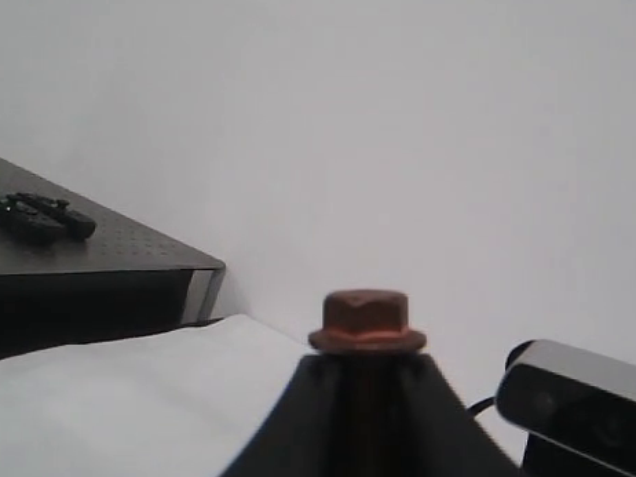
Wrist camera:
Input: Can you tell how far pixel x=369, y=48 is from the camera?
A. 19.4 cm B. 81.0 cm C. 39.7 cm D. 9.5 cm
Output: B
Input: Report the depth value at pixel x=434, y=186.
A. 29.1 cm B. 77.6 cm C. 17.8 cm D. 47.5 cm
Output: B
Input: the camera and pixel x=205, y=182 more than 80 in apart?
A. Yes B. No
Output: B
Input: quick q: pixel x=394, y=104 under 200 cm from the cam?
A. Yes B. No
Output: A
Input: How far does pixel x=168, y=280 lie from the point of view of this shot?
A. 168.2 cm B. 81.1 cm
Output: B
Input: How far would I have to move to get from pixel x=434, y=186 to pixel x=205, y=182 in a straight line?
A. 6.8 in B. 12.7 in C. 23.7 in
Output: B
